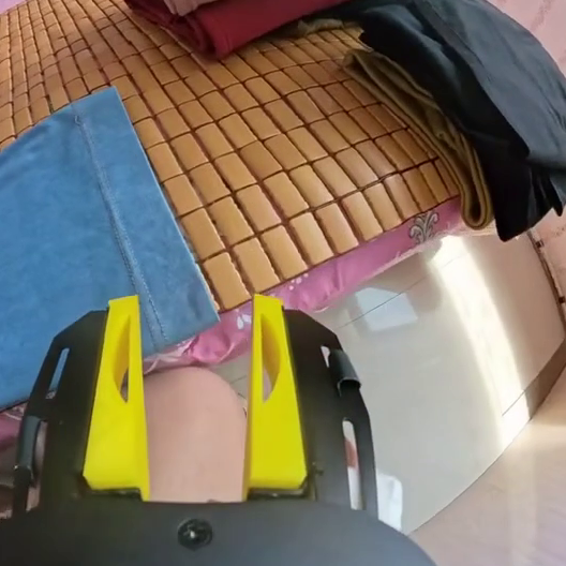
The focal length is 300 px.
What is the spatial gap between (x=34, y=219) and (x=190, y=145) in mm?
153

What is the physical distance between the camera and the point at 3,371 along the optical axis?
0.157m

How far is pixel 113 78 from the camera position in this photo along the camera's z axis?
253mm

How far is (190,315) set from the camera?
0.192 m

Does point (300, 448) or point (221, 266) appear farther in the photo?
point (221, 266)

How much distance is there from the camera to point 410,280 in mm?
843

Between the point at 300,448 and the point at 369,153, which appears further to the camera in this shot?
the point at 369,153

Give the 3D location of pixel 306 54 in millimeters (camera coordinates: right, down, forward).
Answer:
(43, -263, 299)

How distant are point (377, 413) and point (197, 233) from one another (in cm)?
69.9

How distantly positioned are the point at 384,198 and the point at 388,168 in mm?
33

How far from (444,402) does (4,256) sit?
975 mm

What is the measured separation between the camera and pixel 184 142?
0.791 feet

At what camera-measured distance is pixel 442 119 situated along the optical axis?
0.263 meters

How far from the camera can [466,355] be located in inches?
32.07

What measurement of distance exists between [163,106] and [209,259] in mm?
171

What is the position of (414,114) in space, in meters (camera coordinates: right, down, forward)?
(0.143, -0.168, 0.275)

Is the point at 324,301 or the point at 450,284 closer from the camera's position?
the point at 324,301

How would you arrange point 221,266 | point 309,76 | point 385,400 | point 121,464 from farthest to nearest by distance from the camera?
1. point 385,400
2. point 309,76
3. point 221,266
4. point 121,464

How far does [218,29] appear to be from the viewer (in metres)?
0.237

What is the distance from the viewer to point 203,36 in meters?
0.243

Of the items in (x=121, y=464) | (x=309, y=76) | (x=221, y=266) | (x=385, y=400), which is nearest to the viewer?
(x=121, y=464)

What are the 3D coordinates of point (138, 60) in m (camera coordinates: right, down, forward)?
(-0.147, -0.263, 0.266)

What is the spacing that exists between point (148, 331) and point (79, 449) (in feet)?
0.466
